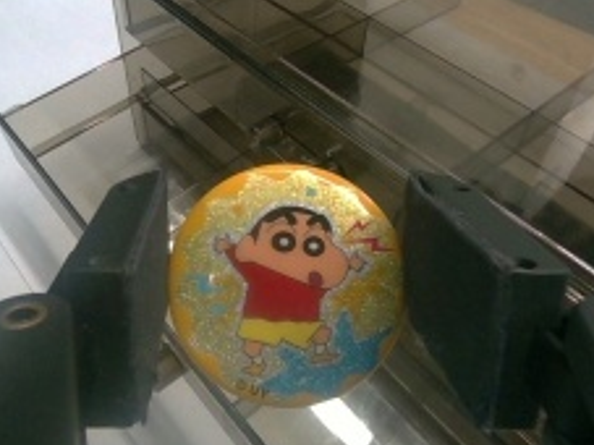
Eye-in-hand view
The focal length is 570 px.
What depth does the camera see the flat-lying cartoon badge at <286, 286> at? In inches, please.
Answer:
Approximately 3.3 inches.
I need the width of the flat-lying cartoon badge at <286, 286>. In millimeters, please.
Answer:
The flat-lying cartoon badge at <286, 286>: about 35 millimeters.
